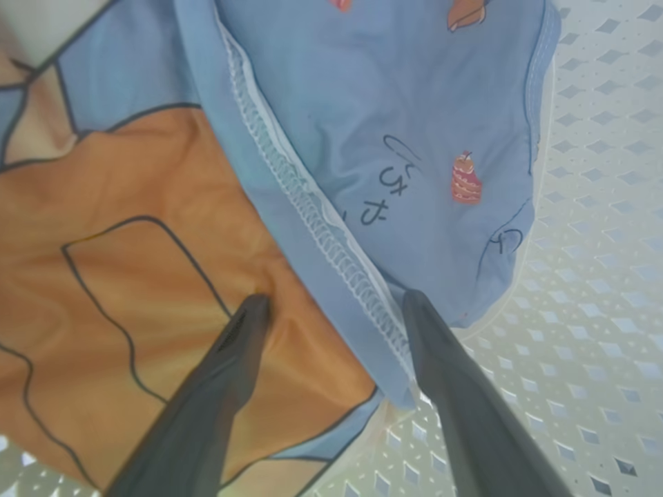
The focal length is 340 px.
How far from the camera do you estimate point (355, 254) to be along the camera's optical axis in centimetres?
8.9

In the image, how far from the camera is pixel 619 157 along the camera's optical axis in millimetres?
125

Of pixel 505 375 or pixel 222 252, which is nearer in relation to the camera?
pixel 222 252

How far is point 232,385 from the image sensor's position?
0.247ft

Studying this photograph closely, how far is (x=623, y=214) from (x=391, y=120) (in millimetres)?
102

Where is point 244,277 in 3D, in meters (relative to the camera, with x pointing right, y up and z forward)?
(-0.025, -0.008, 0.097)

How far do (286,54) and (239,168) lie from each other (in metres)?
0.030

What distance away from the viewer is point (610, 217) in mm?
130

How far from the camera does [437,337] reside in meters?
0.079

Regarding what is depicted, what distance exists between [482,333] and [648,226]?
8.2cm

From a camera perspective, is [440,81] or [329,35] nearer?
[329,35]

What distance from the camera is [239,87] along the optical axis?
8.0 centimetres

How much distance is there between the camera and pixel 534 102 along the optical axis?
13.0 cm

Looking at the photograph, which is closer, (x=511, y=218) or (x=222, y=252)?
(x=222, y=252)

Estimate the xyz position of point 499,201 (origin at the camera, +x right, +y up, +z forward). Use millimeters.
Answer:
(66, 18, 133)

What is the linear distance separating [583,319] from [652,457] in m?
0.052

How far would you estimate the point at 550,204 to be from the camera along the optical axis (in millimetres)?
147

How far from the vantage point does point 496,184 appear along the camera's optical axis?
0.132 meters

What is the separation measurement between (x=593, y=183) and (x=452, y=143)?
64 millimetres

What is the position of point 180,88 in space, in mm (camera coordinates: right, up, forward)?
(-37, 39, 83)
